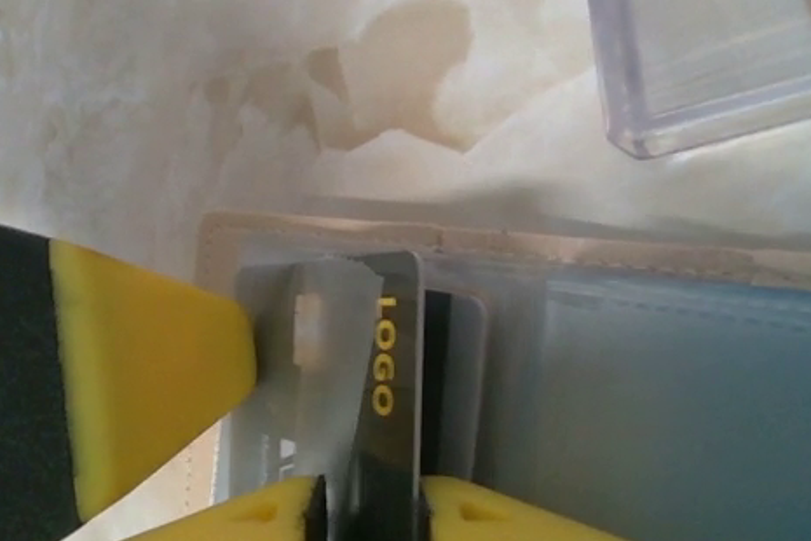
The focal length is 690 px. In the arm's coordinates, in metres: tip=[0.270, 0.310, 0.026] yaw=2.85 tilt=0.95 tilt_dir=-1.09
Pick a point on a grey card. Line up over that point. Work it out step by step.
Grey card: pixel (395, 330)
Going straight down, the gripper lands at: (371, 511)
Error right in the picture ≈ 0.010 m
Error up in the picture ≈ 0.024 m
Picture right, in the arm's axes = (cos(yaw), sin(yaw)) = (cos(2.85), sin(2.85)) = (-0.958, 0.287)
Picture up, in the arm's axes = (-sin(yaw), cos(yaw)) = (-0.287, -0.958)
Move = error right × picture right + error up × picture up = 0.010 × (-0.958, 0.287) + 0.024 × (-0.287, -0.958) = (-0.016, -0.020) m
New position = tip + move = (0.270, 0.310) + (-0.016, -0.020) = (0.254, 0.290) m
Distance to move = √((-0.016)² + (-0.020)²) = 0.026 m
Already lined up (within 0.02 m)? 0.026 ≥ 0.02, so no
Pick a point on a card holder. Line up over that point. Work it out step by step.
Card holder: pixel (332, 229)
Going straight down, the gripper lands at: (371, 511)
Error right in the picture ≈ -0.024 m
Error up in the picture ≈ 0.045 m
Picture right, in the arm's axes = (cos(yaw), sin(yaw)) = (cos(2.85), sin(2.85)) = (-0.958, 0.287)
Picture up, in the arm's axes = (-sin(yaw), cos(yaw)) = (-0.287, -0.958)
Move = error right × picture right + error up × picture up = -0.024 × (-0.958, 0.287) + 0.045 × (-0.287, -0.958) = (0.010, -0.050) m
New position = tip + move = (0.270, 0.310) + (0.010, -0.050) = (0.280, 0.260) m
Distance to move = √(0.010² + (-0.050)²) = 0.051 m
Already lined up (within 0.02 m)? 0.051 ≥ 0.02, so no
